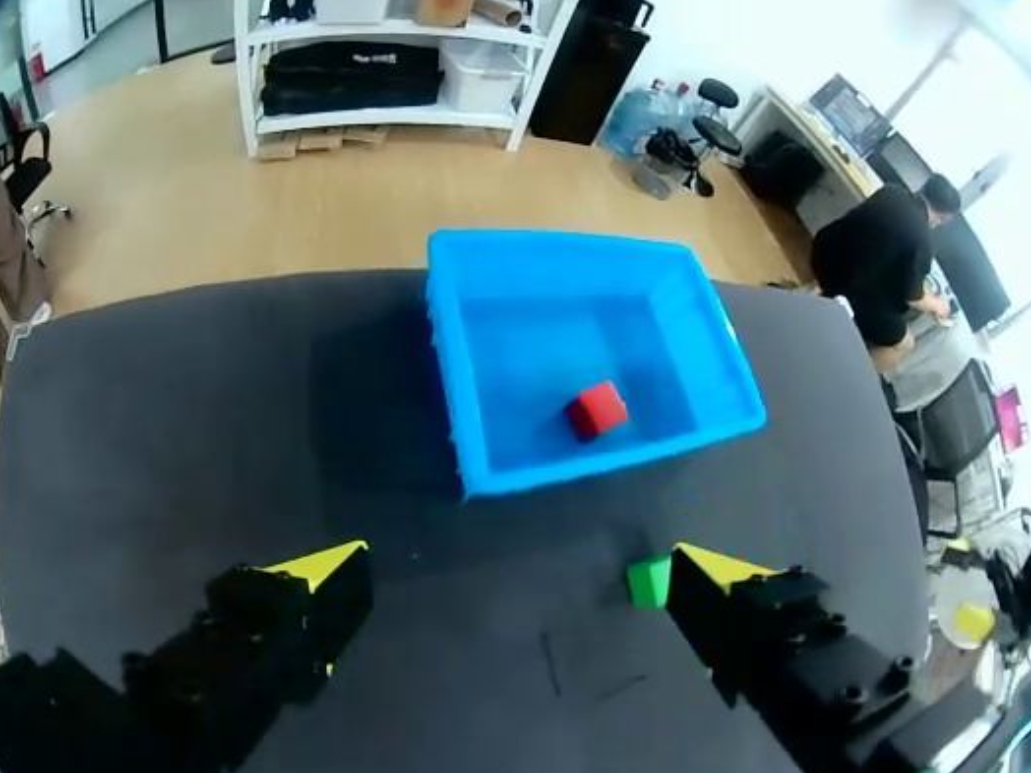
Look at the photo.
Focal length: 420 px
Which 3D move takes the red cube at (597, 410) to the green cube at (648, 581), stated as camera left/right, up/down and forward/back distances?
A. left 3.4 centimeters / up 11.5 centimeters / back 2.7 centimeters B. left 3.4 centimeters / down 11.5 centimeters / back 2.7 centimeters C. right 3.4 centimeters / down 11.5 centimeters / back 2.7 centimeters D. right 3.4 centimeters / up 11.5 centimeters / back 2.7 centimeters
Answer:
C
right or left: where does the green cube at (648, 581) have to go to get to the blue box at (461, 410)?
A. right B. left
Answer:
B
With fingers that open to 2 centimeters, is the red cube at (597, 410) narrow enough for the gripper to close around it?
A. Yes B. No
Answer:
B
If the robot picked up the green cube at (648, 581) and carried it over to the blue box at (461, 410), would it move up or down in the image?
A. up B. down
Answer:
A
